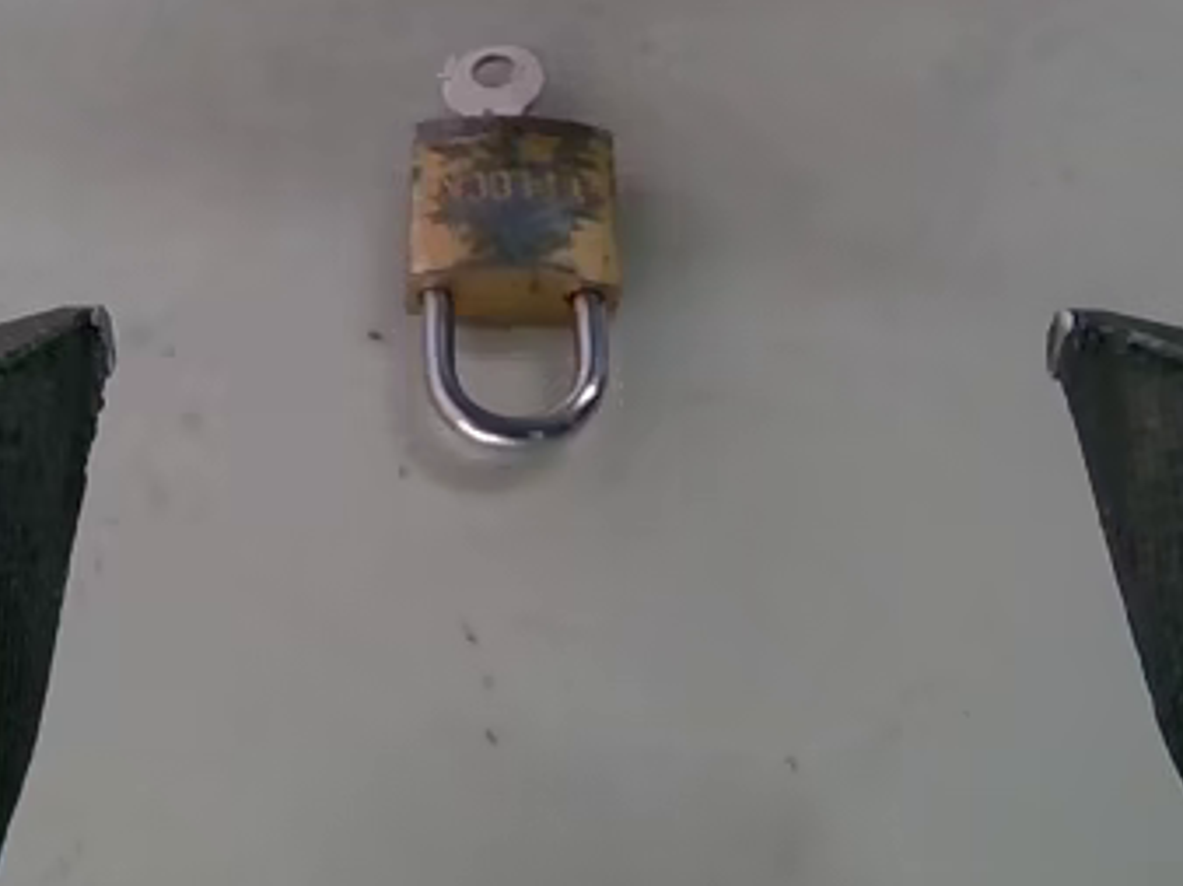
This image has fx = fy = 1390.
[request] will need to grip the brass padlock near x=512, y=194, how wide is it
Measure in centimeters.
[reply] 2 cm
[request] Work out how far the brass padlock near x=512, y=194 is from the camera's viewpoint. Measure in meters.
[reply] 0.16 m
